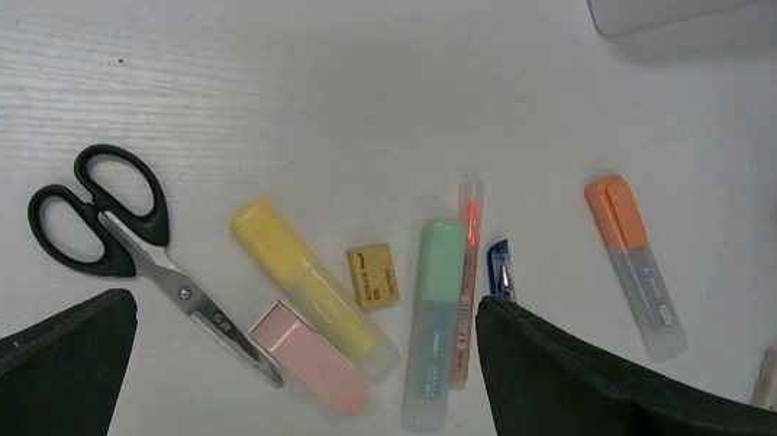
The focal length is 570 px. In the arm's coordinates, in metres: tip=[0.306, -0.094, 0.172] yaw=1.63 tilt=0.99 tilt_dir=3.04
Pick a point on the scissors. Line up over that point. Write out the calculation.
Scissors: at (105, 220)
Spot straight below the gripper: (243, 296)
Error right in the picture ≈ -0.071 m
Error up in the picture ≈ 0.037 m
Picture right, in the arm's axes = (cos(yaw), sin(yaw)) = (cos(1.63), sin(1.63)) = (-0.059, 0.998)
Picture up, in the arm's axes = (-sin(yaw), cos(yaw)) = (-0.998, -0.059)
Move = error right · picture right + error up · picture up = -0.071 · (-0.059, 0.998) + 0.037 · (-0.998, -0.059) = (-0.033, -0.073) m
New position = tip + move = (0.306, -0.094) + (-0.033, -0.073) = (0.273, -0.167) m
Length of the move = √((-0.033)² + (-0.073)²) = 0.080 m
Lined up to begin with (within 0.02 m)? 0.080 ≥ 0.02, so no
